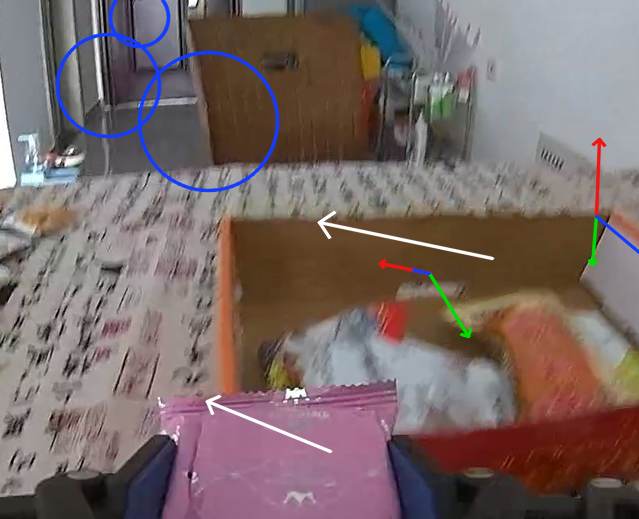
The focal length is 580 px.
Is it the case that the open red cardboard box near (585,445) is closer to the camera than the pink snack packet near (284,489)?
no
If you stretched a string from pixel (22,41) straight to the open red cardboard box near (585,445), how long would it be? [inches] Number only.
123.8
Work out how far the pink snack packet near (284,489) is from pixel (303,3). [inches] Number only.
122.1
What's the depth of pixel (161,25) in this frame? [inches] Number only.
170.3
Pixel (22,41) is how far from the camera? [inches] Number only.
102.9
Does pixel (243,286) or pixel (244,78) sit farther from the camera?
pixel (244,78)
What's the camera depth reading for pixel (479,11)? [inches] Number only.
79.5
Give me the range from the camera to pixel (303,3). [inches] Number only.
113.6
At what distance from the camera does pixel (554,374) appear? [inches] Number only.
13.1
